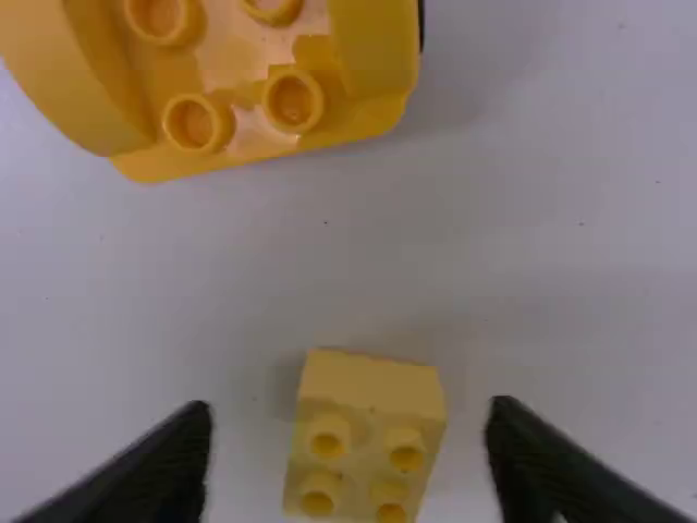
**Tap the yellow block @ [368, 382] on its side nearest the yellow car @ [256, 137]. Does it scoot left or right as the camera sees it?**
right

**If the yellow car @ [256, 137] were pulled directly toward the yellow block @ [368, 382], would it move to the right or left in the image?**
right

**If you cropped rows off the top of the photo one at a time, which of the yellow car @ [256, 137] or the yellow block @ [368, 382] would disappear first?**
the yellow car

